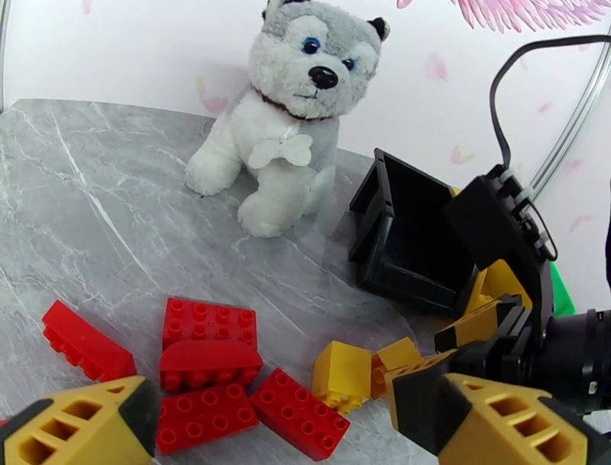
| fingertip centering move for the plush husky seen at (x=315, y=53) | 0.5 in right / 4.4 in up. |
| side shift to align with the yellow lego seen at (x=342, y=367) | 1.1 in right. |
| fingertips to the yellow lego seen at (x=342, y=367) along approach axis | 3.2 in. |
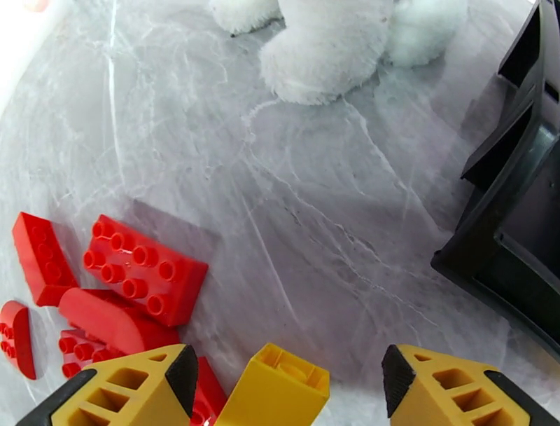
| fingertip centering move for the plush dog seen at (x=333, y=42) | 0.7 in right / 3.9 in up. |
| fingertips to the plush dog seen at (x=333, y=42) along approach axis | 2.8 in. |
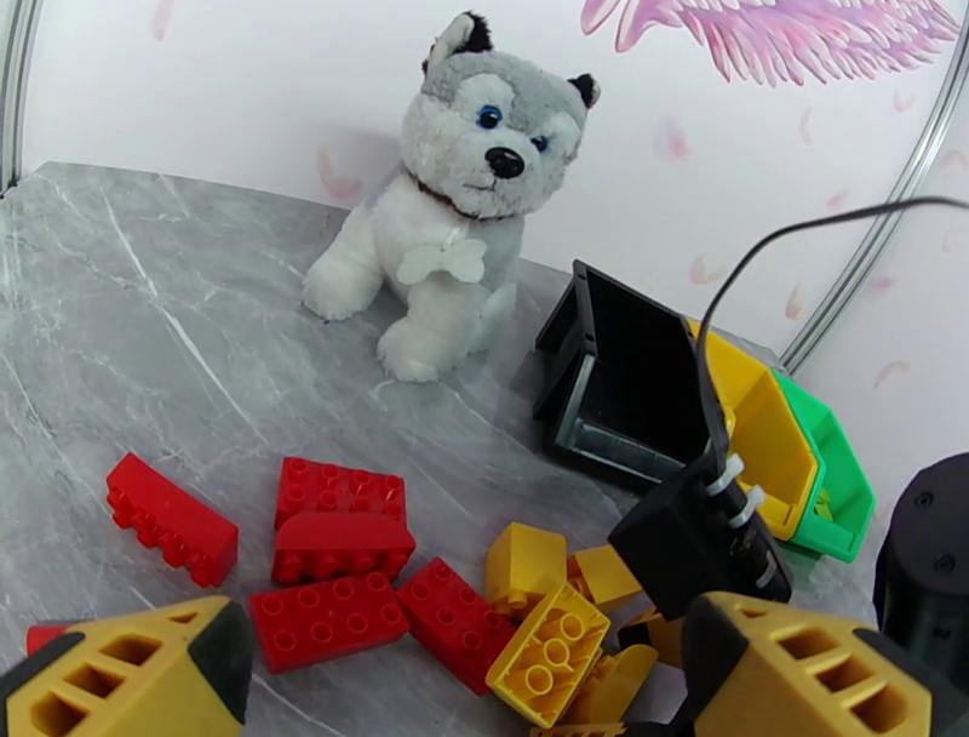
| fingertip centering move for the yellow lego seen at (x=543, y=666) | 1.1 in right / 4.1 in down. |
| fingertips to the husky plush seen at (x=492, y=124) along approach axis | 9.2 in. |
